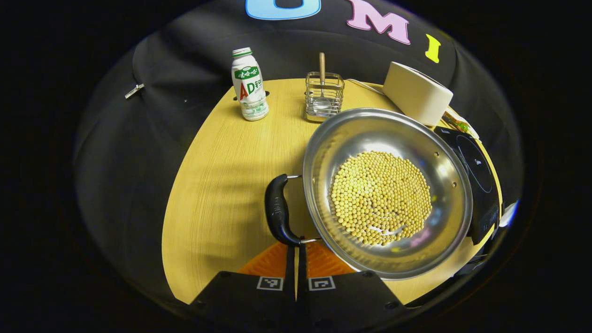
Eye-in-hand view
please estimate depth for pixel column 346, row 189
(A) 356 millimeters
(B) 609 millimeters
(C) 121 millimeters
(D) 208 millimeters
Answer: (D) 208 millimeters
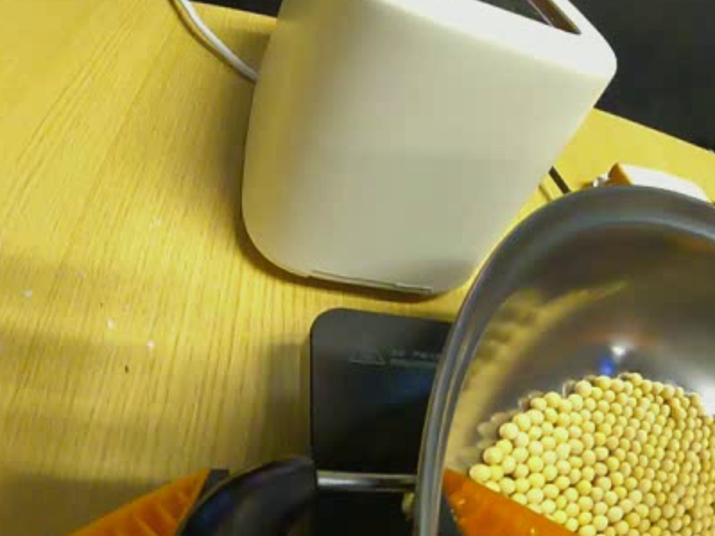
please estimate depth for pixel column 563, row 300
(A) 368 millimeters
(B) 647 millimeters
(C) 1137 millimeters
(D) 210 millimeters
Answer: (D) 210 millimeters
